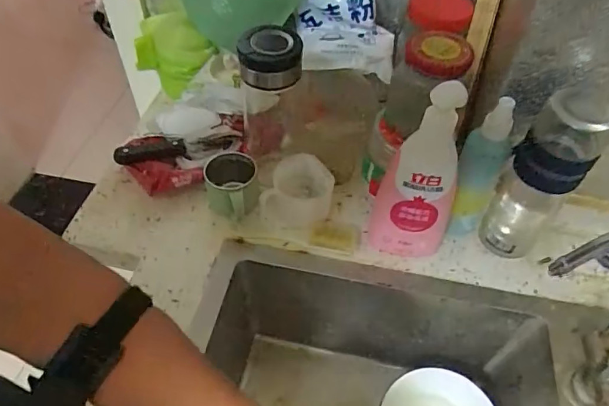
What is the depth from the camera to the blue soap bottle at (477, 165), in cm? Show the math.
Edge pixels: (509, 97), (450, 235)
Real span across the line of sight: about 16.8 cm
Span in the image = sqrt((509 - 450)^2 + (235 - 97)^2) = 150 px
Focal length: about 460 px
Depth = focal length * real span / span in the image = 460 * 16.8 / 150 = 51.5 cm
